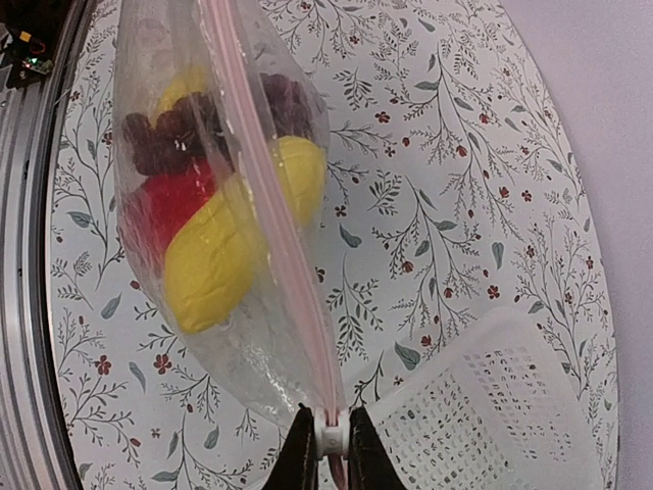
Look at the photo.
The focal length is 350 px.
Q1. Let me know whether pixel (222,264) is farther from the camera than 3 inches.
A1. yep

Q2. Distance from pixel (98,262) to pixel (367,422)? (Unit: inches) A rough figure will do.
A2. In the real scene, pixel (367,422) and pixel (98,262) are separated by 12 inches, point to point.

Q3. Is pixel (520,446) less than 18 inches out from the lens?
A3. yep

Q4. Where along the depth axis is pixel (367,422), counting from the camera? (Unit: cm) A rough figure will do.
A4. The distance from the camera to pixel (367,422) is 8 centimetres.

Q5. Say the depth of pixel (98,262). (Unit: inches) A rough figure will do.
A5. Pixel (98,262) appears at a camera distance of 11 inches.

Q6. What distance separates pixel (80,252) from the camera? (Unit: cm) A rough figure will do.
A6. The camera is separated from pixel (80,252) by 29 centimetres.

